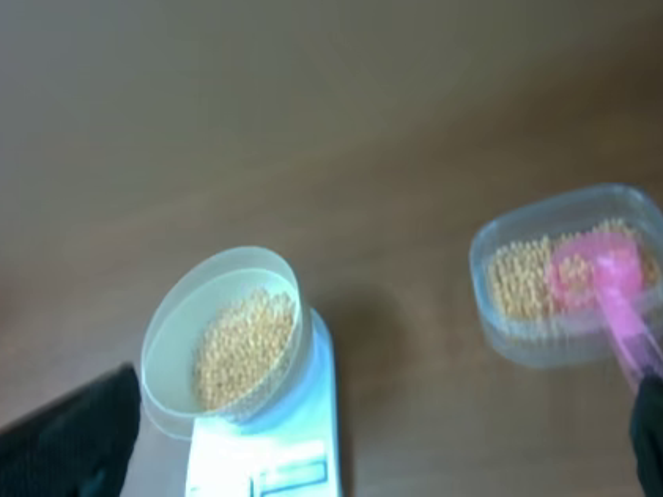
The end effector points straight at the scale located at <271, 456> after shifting 10.7 centimeters to the left and 32.2 centimeters down.
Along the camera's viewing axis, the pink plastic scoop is 43.4 centimeters out.
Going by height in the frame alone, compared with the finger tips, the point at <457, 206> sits higher.
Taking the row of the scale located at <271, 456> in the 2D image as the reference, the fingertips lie above it.
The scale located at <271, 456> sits 46.1 centimeters from the camera.
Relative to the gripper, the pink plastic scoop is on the right.
